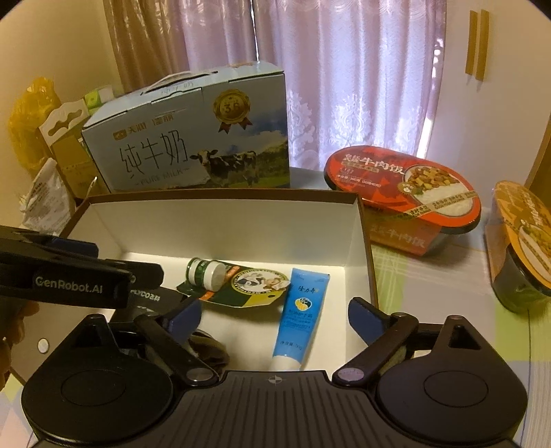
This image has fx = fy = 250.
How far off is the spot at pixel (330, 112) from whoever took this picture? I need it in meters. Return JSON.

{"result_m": 1.11}

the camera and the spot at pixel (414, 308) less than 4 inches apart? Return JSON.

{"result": false}

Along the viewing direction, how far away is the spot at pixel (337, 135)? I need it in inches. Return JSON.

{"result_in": 46}

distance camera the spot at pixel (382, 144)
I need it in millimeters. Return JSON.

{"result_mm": 1100}

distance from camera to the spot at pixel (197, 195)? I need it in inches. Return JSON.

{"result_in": 10}

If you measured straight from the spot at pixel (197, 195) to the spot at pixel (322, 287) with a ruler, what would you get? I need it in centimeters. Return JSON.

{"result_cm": 17}

